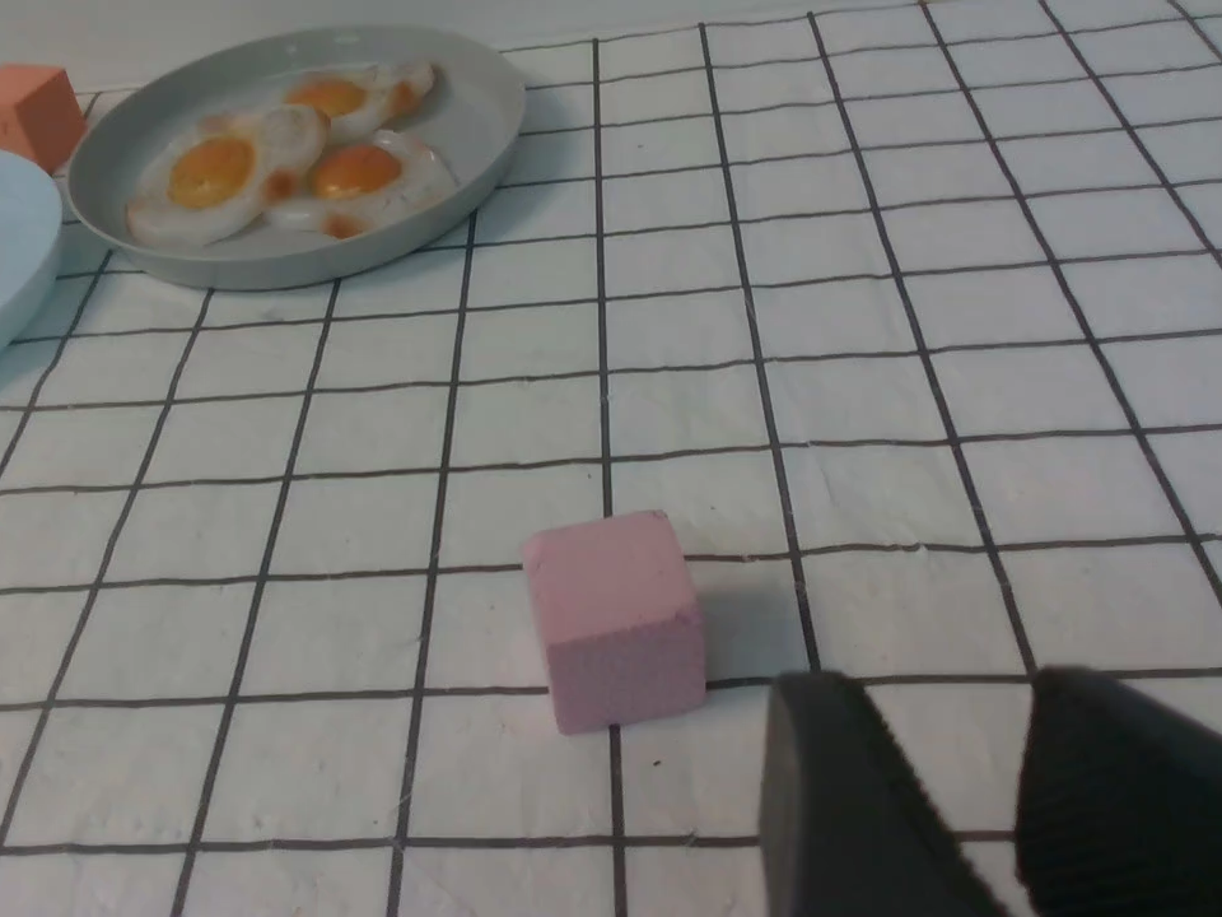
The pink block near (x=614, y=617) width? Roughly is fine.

About 3 cm.

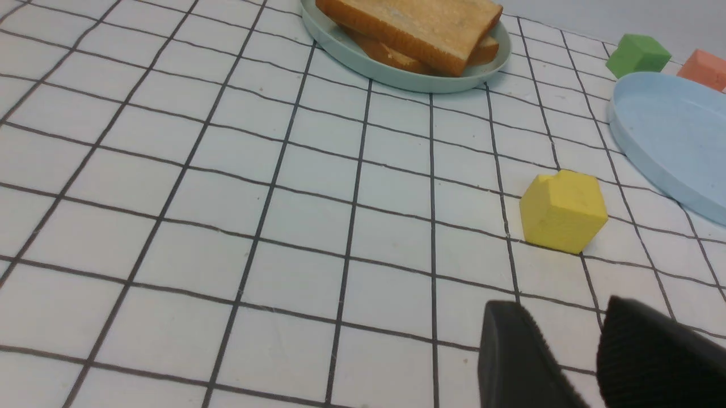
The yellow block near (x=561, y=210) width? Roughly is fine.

About 5 cm.

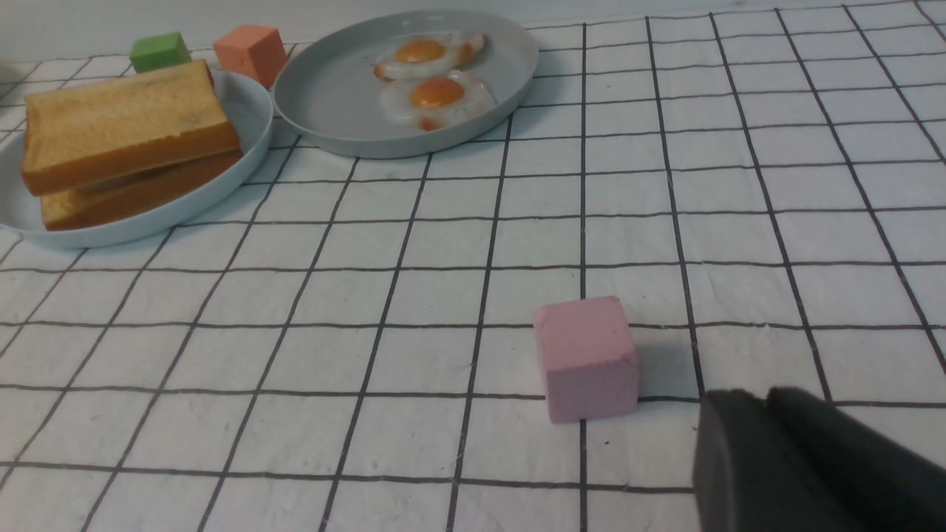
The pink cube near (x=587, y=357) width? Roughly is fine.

About 4 cm.

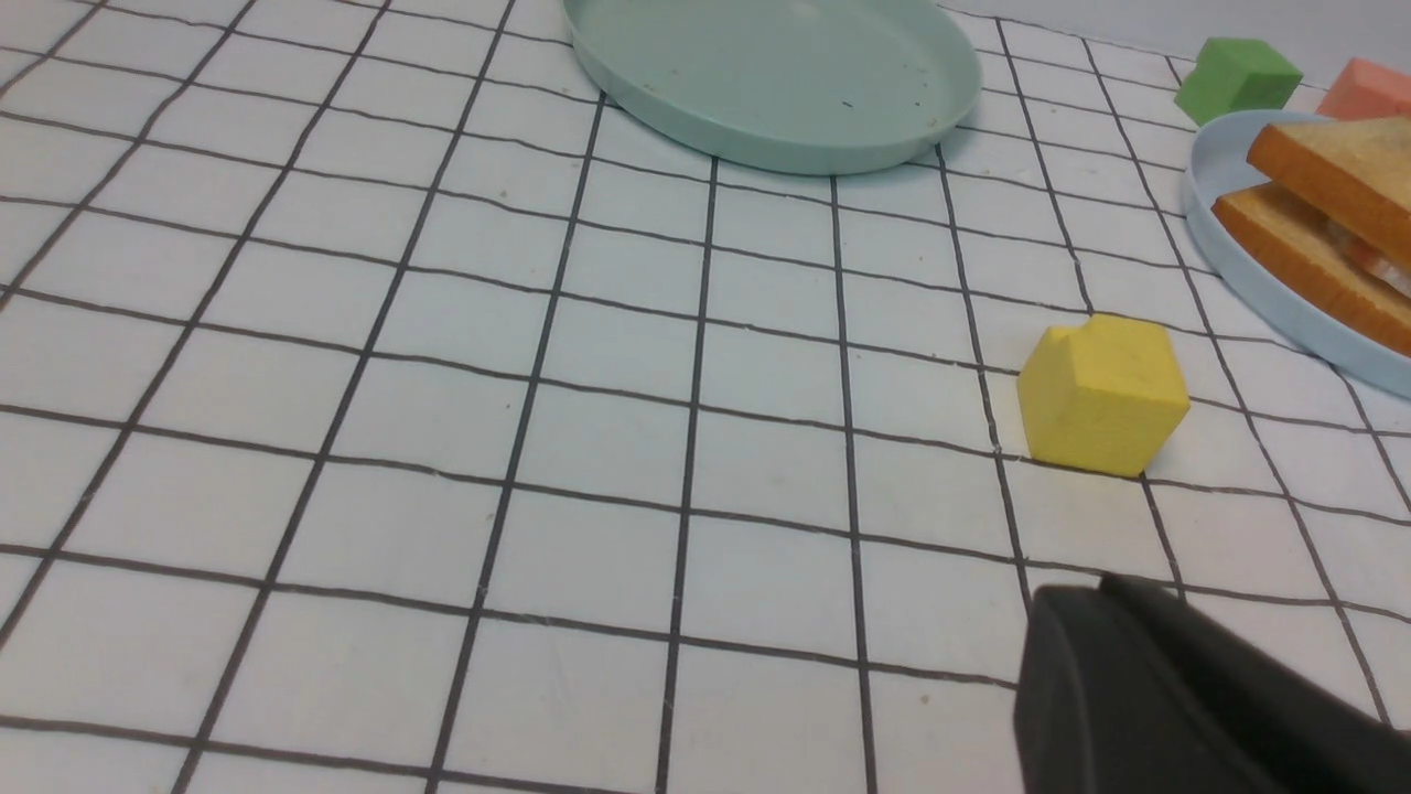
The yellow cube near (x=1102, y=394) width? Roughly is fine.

About 5 cm.

